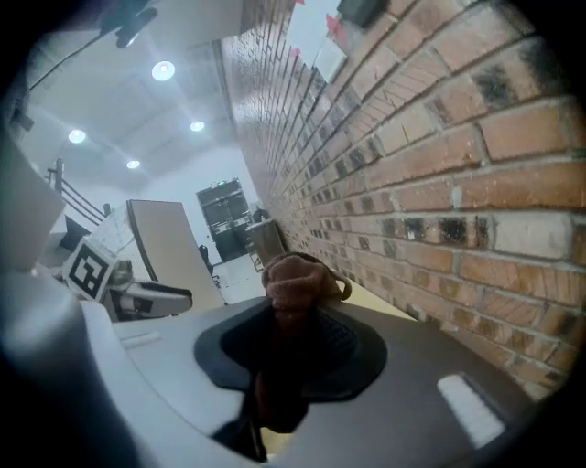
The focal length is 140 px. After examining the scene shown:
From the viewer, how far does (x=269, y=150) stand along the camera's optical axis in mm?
1035

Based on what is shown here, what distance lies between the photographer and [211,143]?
4.368 metres

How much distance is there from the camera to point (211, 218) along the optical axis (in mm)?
4902

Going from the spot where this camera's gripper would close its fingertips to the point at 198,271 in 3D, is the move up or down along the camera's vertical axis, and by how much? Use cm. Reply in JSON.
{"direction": "down", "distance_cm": 55.6}

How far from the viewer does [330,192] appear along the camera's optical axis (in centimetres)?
48.9

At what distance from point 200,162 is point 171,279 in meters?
4.976

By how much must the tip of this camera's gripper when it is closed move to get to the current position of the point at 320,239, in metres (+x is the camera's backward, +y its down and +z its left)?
(-0.644, -0.001, -0.156)

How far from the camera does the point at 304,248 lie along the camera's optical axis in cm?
119.1

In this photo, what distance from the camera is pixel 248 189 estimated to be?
16.832ft

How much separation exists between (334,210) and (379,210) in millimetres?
211

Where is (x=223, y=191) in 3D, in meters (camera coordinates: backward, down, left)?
(-4.939, -1.476, 2.707)

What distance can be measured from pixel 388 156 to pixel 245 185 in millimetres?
5509

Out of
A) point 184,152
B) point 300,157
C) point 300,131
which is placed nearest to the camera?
point 300,131

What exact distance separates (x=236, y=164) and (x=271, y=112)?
16.625 feet

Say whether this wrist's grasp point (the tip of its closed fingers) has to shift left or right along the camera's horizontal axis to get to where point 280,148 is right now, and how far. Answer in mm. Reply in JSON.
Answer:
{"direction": "left", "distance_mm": 75}

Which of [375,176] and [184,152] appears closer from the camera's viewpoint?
[375,176]

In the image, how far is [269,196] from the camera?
1991 mm

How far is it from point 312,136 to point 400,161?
0.330 metres

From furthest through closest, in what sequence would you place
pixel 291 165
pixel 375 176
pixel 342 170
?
pixel 291 165 > pixel 342 170 > pixel 375 176

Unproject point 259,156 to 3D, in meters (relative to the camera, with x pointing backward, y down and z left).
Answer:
(-1.614, -0.925, 0.434)

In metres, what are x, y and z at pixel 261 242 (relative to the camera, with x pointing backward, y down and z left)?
(-2.031, 0.197, 0.484)

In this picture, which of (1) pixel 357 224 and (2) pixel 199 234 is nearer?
(1) pixel 357 224

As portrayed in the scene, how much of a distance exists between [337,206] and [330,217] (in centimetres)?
8.4

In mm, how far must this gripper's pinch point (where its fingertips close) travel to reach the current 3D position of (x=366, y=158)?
326

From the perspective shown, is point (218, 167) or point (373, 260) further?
point (218, 167)

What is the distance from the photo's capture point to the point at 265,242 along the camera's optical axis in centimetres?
205.2

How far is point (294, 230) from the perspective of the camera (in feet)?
4.369
